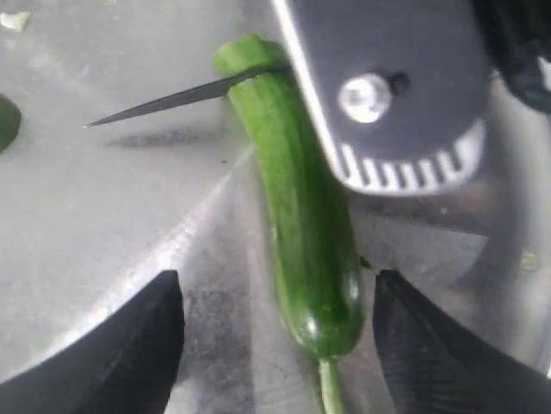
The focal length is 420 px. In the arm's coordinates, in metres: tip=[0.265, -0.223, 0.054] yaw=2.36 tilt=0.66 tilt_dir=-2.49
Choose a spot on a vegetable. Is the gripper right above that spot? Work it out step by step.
Vegetable: at (301, 224)
Going straight down, the gripper lands at: (271, 303)
Gap right in the picture ≈ 0.006 m
Gap up in the picture ≈ 0.021 m
Picture right, in the arm's axes = (cos(yaw), sin(yaw)) = (cos(2.36), sin(2.36)) = (-0.710, 0.704)
Picture up, in the arm's axes = (-sin(yaw), cos(yaw)) = (-0.704, -0.710)
Move = gap right · picture right + gap up · picture up = 0.006 · (-0.710, 0.704) + 0.021 · (-0.704, -0.710) = (-0.019, -0.011) m
New position = tip + move = (0.265, -0.223) + (-0.019, -0.011) = (0.246, -0.234) m
Distance to move = √((-0.019)² + (-0.011)²) = 0.022 m
Lined up (within 0.02 m)? 0.022 ≥ 0.02, so no
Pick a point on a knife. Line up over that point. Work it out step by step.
Knife: at (185, 97)
Going straight down, the gripper lands at: (271, 303)
Gap right in the picture ≈ -0.034 m
Gap up in the picture ≈ 0.076 m
Picture right, in the arm's axes = (cos(yaw), sin(yaw)) = (cos(2.36), sin(2.36)) = (-0.710, 0.704)
Picture up, in the arm's axes = (-sin(yaw), cos(yaw)) = (-0.704, -0.710)
Move = gap right · picture right + gap up · picture up = -0.034 · (-0.710, 0.704) + 0.076 · (-0.704, -0.710) = (-0.029, -0.078) m
New position = tip + move = (0.265, -0.223) + (-0.029, -0.078) = (0.236, -0.301) m
Distance to move = √((-0.029)² + (-0.078)²) = 0.083 m
Already lined up (within 0.02 m)? 0.083 ≥ 0.02, so no
